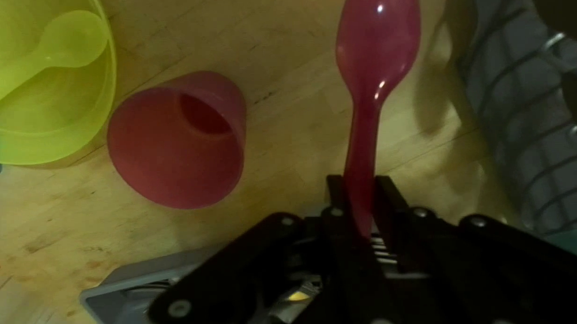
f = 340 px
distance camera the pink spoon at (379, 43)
Roughly 0.144 m from the viewpoint.
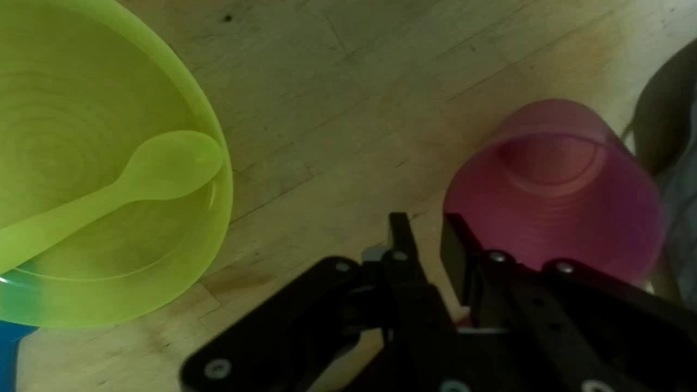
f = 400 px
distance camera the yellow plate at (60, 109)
Roughly 0.201 m from the viewpoint.
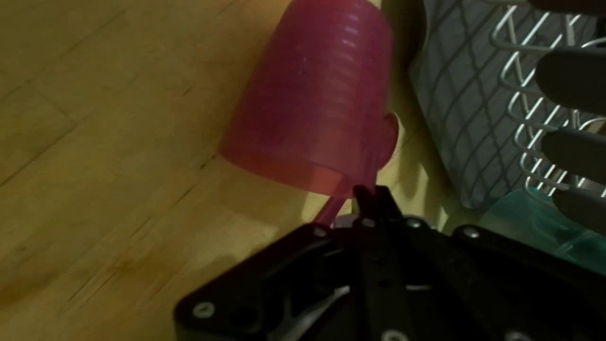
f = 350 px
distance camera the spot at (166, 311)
Roughly 0.210 m from the viewpoint.
